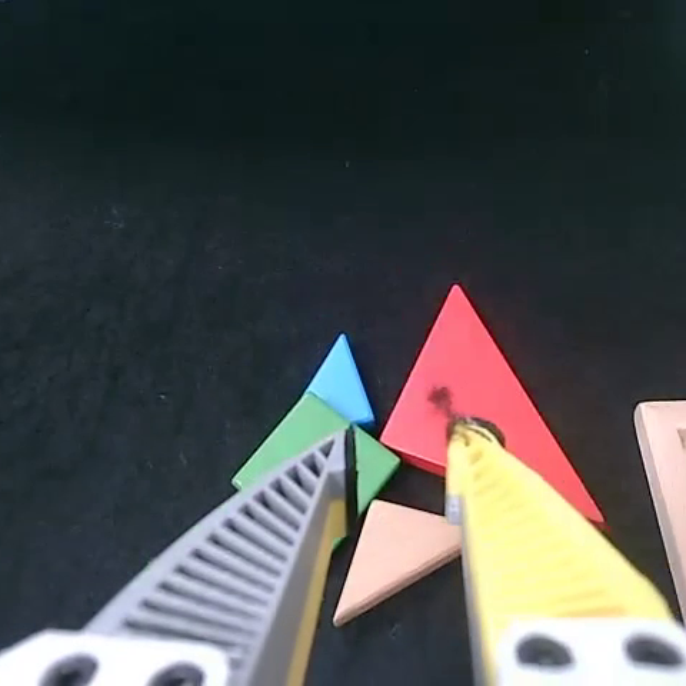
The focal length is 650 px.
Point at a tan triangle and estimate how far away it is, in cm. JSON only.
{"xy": [406, 543], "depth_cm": 17.7}
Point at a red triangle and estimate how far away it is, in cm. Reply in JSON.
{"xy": [460, 360], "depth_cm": 20.9}
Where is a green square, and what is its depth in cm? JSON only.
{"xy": [310, 420], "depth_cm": 19.3}
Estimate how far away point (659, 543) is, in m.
0.182
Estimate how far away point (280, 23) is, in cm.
33.3
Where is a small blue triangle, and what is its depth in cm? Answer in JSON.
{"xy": [336, 382], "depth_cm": 20.7}
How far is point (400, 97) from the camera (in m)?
0.294
